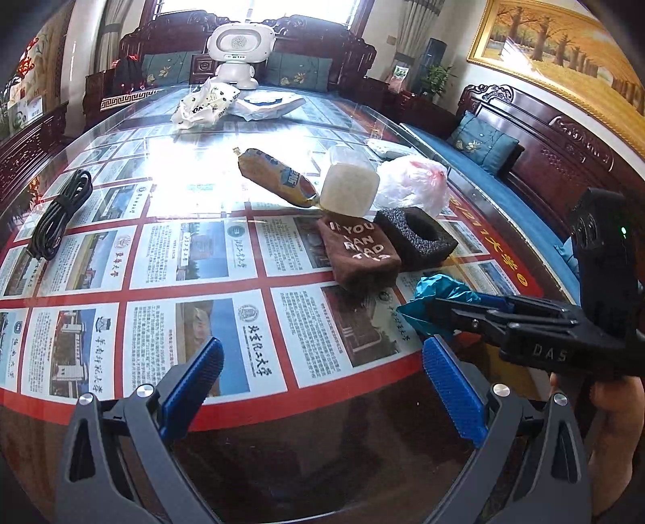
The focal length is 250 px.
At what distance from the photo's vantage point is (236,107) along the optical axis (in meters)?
0.392

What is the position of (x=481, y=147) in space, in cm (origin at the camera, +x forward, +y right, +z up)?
(122.4, 102.1, 78.6)

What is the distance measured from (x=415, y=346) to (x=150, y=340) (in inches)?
6.97

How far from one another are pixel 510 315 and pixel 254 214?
0.217m

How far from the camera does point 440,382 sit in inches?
3.59

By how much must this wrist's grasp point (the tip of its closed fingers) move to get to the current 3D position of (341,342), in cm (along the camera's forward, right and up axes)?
(2.5, 1.1, -1.2)

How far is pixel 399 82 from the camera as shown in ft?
4.791

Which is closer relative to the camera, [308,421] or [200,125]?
[308,421]

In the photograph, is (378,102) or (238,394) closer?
(238,394)

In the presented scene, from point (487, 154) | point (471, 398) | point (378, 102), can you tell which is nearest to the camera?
point (471, 398)

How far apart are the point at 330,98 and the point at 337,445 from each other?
1216 millimetres

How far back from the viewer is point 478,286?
0.782 feet

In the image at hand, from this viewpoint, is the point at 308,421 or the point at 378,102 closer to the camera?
the point at 308,421

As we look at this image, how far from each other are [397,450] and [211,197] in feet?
0.852

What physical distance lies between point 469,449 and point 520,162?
1.693 metres

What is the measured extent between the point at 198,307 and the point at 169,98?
79.3 cm

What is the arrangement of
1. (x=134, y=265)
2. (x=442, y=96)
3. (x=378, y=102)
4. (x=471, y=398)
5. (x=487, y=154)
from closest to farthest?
1. (x=471, y=398)
2. (x=134, y=265)
3. (x=487, y=154)
4. (x=378, y=102)
5. (x=442, y=96)

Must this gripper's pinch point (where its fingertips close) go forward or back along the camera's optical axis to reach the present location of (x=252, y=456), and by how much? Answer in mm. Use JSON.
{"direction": "back", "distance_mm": 37}

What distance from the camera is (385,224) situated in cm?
22.6

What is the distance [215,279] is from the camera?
0.527ft

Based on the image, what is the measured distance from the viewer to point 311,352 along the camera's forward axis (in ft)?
0.474

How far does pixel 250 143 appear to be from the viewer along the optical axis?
337mm

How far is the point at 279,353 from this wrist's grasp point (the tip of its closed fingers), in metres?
0.031

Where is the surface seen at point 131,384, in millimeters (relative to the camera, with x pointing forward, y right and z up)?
(95, -107, -64)

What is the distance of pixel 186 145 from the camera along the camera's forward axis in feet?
0.968

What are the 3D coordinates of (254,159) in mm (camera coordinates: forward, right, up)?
(215, -67, 106)

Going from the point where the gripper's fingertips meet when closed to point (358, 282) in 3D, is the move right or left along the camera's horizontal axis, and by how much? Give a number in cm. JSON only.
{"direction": "right", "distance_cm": 2.4}
